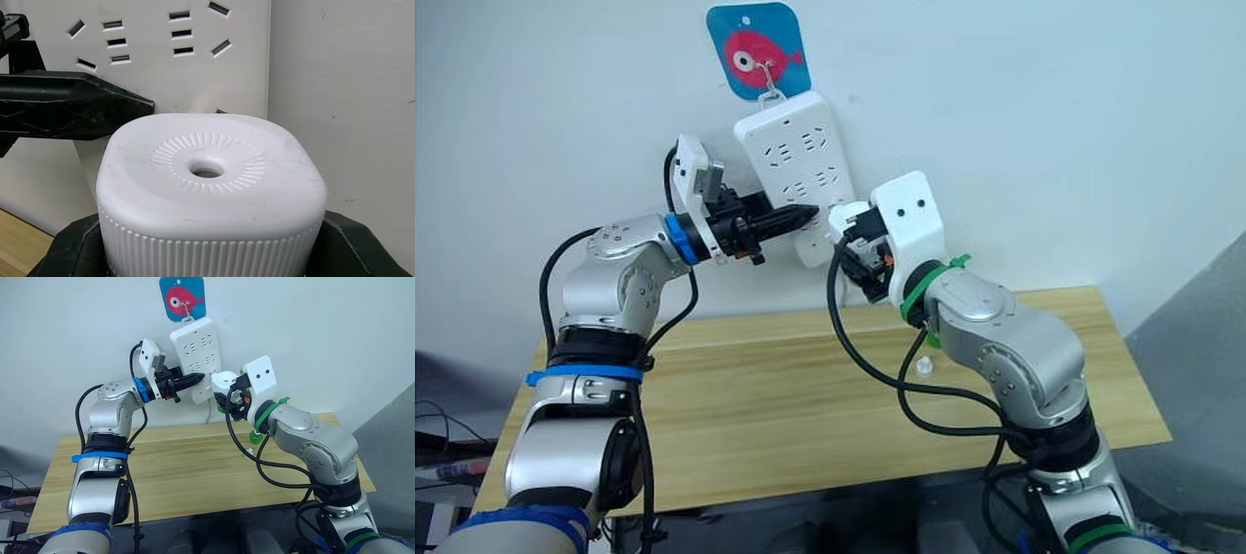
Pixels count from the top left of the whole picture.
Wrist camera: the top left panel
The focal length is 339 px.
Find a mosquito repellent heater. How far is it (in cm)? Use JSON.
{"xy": [210, 212], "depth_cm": 7.0}
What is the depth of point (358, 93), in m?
0.15
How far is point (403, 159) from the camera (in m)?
0.16
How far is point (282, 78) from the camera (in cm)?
16.0
